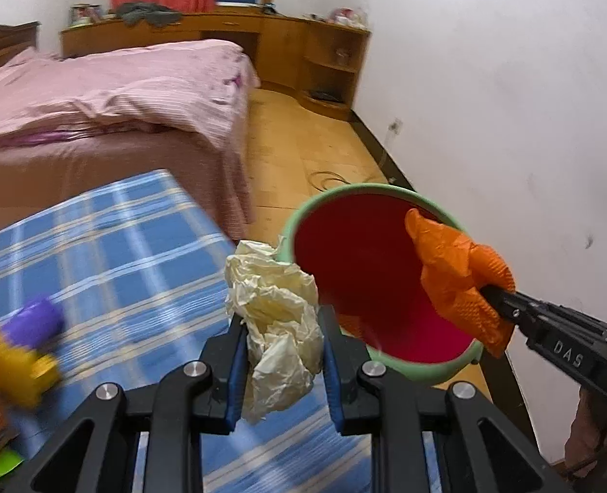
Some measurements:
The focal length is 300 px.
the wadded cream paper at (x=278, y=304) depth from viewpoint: 10.5 cm.
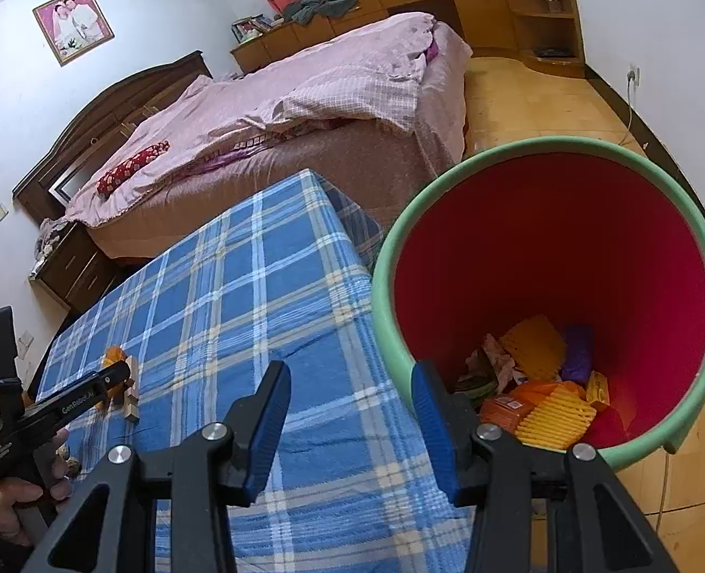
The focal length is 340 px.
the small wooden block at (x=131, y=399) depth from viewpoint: 24.9 cm.
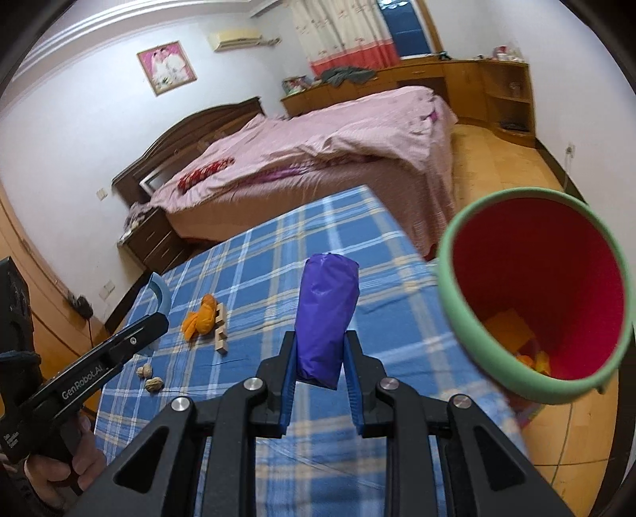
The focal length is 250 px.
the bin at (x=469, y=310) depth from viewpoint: 15.8 cm.
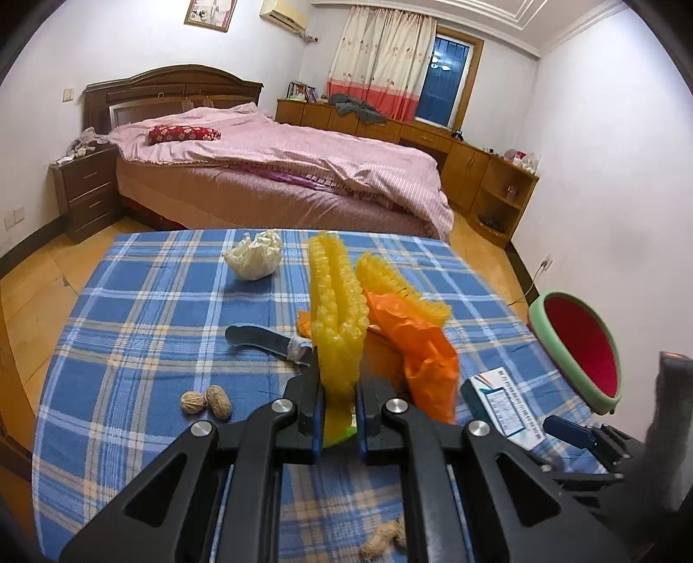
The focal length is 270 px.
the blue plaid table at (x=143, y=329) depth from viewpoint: 19.0 cm.
